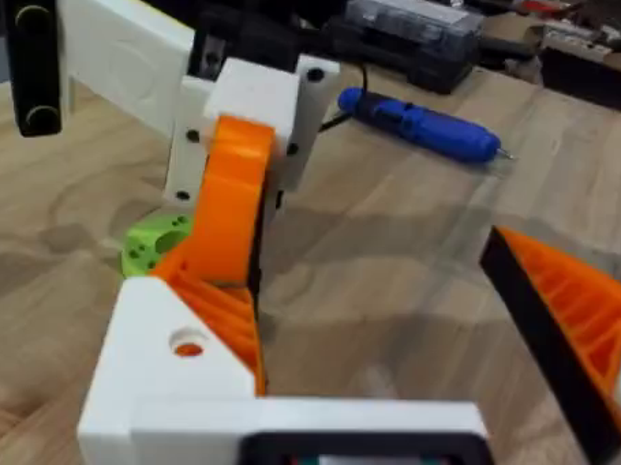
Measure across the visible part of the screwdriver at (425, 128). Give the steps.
True size ≈ 4.4 cm
Edge pixels: (420, 145), (431, 110)
Apparent size = sqrt((431 - 420)^2 + (145 - 110)^2) = 37 px
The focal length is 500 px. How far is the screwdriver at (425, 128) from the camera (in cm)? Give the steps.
Distance = focal length * true size / apparent size = 500 * 4.4 / 37 = 59.5 cm
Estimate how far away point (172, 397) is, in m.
0.094
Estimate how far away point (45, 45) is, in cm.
28.6
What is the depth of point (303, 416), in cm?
8.4
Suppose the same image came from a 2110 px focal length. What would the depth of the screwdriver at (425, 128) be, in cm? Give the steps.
Distance = focal length * true size / apparent size = 2110 * 4.4 / 37 = 250.9 cm
